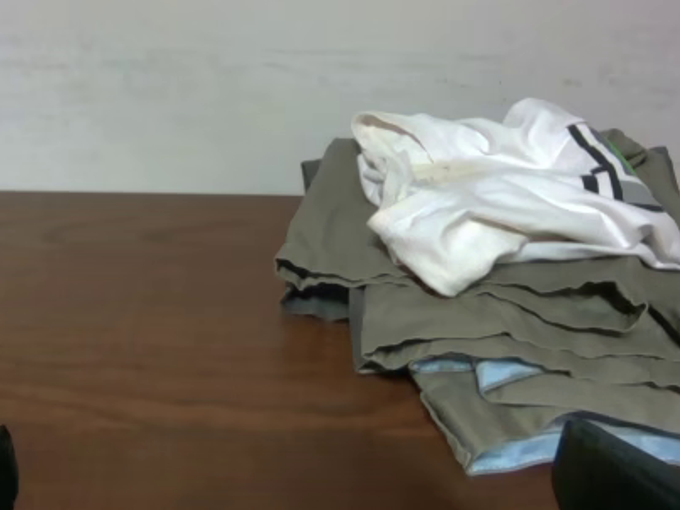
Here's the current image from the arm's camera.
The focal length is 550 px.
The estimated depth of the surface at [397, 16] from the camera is 53.9 cm.
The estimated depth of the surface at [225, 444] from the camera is 30.5 cm.
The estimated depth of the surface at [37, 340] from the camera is 37.0 cm.
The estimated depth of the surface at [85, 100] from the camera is 55.2 cm.
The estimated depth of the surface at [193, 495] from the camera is 27.4 cm.
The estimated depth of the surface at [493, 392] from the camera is 31.9 cm.
